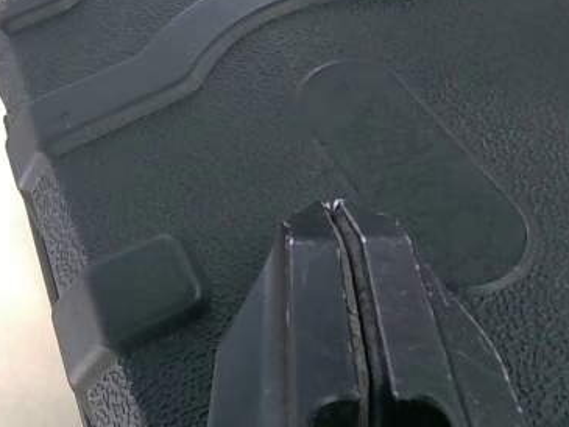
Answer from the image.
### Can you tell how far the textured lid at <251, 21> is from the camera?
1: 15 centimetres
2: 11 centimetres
1

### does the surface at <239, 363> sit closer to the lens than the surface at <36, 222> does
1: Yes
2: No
1

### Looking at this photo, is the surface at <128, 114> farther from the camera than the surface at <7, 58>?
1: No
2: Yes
1

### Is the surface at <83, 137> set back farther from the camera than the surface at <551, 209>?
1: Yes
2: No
1

